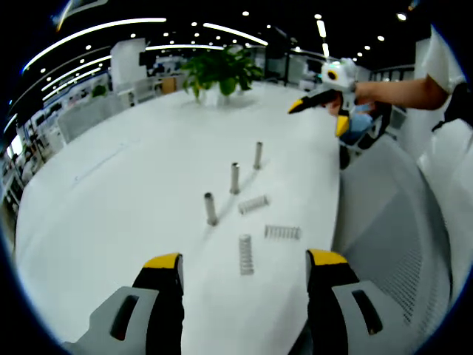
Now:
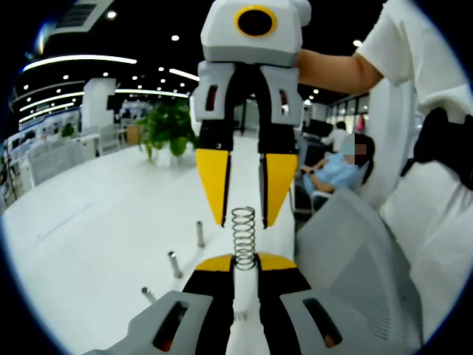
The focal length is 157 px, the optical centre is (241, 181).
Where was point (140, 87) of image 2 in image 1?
[172, 43]
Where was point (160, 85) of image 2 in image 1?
[193, 39]
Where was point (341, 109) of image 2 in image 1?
[385, 78]
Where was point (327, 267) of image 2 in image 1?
[369, 204]
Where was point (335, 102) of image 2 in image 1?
[379, 69]
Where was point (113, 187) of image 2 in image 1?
[160, 125]
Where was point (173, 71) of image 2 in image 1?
[207, 25]
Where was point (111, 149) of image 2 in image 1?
[147, 100]
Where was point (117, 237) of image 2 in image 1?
[168, 164]
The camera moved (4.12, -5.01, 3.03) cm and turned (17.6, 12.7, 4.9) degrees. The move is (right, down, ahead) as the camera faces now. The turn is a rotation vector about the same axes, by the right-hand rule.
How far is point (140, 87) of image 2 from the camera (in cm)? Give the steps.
Same point in image 1: (172, 43)
Lens distortion: too large to triangulate
Depth ~ 408.2 cm
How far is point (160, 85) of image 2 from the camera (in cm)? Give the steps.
Same point in image 1: (193, 39)
Lens distortion: too large to triangulate
Depth ~ 452.5 cm
